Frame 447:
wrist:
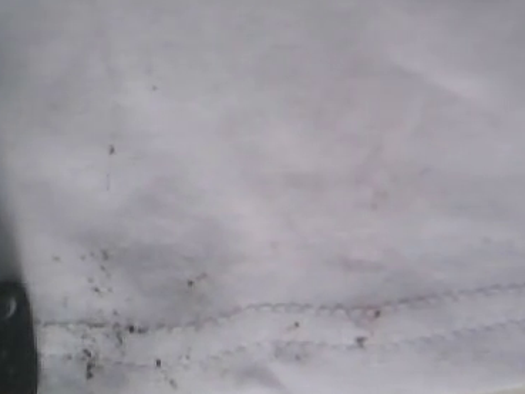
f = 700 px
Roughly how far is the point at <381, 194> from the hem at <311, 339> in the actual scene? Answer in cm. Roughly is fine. Just about 3 cm.
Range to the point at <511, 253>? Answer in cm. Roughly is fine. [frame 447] 12 cm, roughly.
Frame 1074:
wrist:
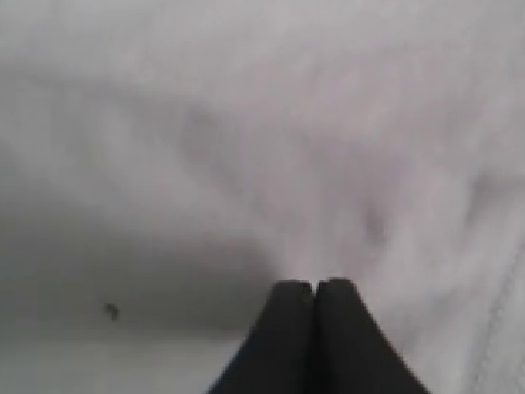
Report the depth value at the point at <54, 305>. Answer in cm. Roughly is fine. Close to 14 cm.
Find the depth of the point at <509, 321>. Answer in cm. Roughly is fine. 13 cm or so.
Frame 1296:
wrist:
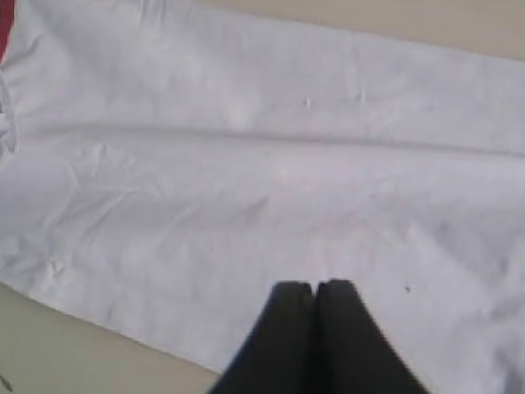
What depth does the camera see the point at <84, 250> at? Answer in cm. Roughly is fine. Looks like 43 cm.
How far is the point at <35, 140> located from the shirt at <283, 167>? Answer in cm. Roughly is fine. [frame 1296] approx 16 cm
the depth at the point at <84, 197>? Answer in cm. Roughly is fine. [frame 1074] Maybe 14 cm.
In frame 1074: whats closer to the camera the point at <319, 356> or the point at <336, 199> The point at <319, 356> is nearer.
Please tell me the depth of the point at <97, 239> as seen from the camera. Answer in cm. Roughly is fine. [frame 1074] It's roughly 14 cm from the lens.
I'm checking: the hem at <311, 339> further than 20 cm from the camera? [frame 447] No
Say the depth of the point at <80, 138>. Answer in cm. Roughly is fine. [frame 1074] Depth: 14 cm.
